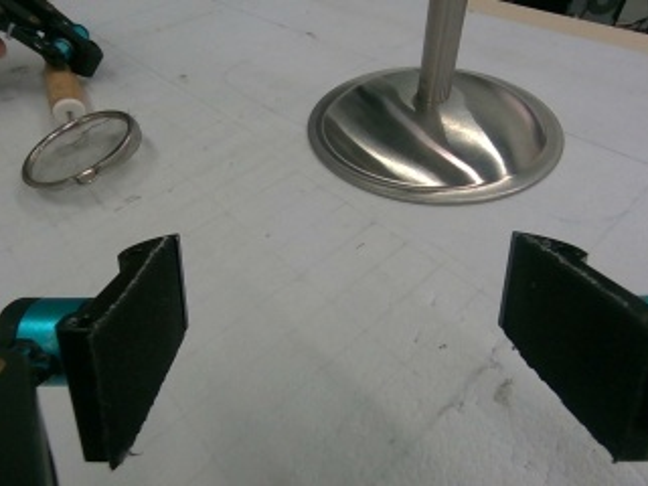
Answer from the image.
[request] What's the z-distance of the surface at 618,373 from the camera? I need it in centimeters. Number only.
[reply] 7.4
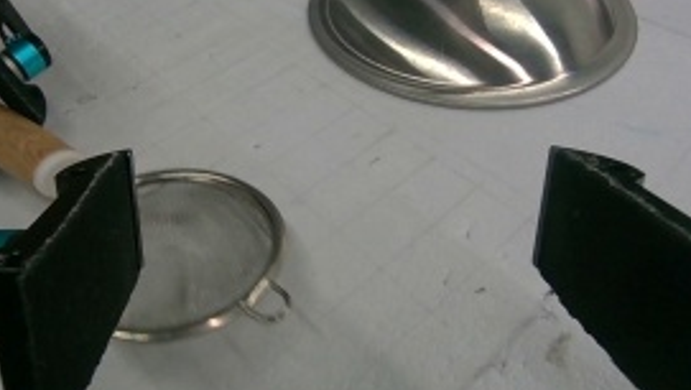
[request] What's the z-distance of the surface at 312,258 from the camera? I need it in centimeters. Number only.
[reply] 17.6
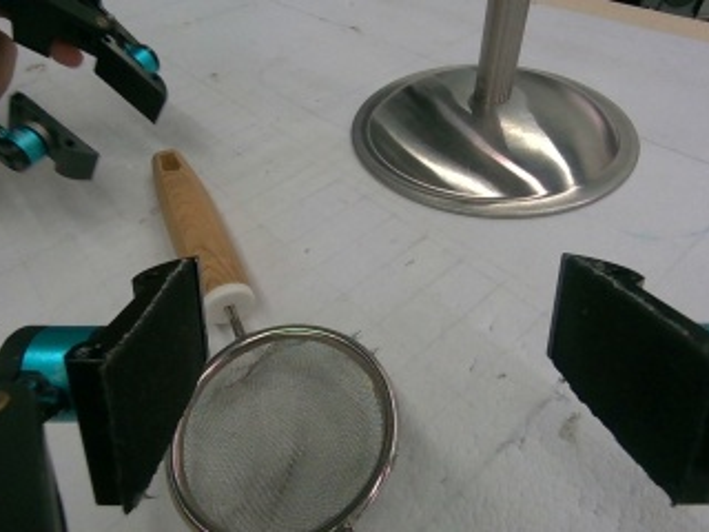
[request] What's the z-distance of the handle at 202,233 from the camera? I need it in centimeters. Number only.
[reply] 18.9
